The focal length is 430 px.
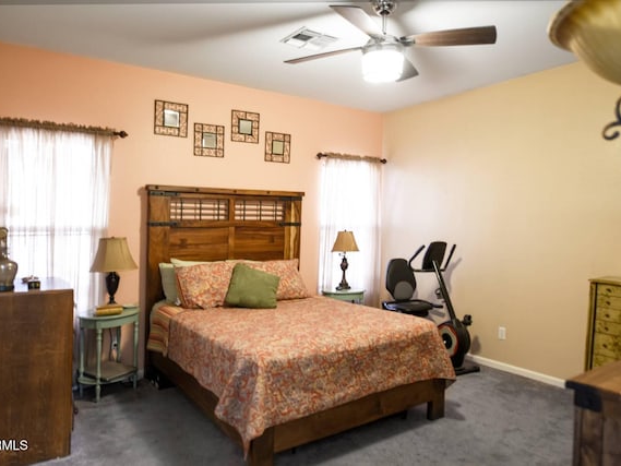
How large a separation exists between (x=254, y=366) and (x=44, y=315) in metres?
1.26

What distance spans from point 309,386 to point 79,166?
257 cm

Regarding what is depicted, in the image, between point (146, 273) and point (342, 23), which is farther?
point (146, 273)

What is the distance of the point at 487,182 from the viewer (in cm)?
437

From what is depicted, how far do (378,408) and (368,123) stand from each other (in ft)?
11.8

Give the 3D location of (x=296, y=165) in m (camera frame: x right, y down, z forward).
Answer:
(-0.16, -0.75, 4.83)

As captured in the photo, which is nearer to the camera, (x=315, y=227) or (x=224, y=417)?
(x=224, y=417)

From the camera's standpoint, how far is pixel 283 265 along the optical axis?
4.14 metres

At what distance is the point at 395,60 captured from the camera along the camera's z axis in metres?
2.59

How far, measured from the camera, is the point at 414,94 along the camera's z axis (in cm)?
461

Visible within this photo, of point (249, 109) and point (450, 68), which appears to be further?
point (249, 109)

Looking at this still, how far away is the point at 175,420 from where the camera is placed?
9.86 feet

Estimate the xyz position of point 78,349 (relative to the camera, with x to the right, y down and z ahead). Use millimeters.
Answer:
(-1904, 956, 3509)

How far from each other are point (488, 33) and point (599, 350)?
240 cm

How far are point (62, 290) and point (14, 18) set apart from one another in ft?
6.14

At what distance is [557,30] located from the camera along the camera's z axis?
3.08ft

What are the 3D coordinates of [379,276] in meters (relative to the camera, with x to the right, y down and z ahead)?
(0.86, 0.55, 5.49)

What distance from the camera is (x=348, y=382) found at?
261 cm

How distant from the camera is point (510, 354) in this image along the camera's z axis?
416cm

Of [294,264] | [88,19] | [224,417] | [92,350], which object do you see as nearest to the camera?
[224,417]

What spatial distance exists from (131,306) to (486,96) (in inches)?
152

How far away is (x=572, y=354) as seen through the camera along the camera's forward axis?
3.70 m

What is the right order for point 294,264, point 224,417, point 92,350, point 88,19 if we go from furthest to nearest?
point 294,264 → point 92,350 → point 88,19 → point 224,417
